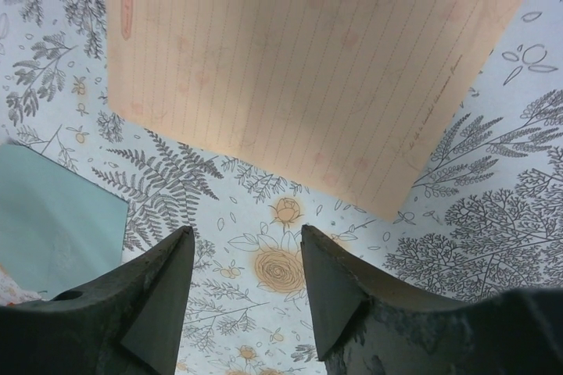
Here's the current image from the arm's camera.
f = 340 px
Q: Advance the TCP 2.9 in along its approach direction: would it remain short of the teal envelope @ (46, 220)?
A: Yes.
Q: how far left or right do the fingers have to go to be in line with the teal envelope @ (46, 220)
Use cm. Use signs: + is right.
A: -20.3
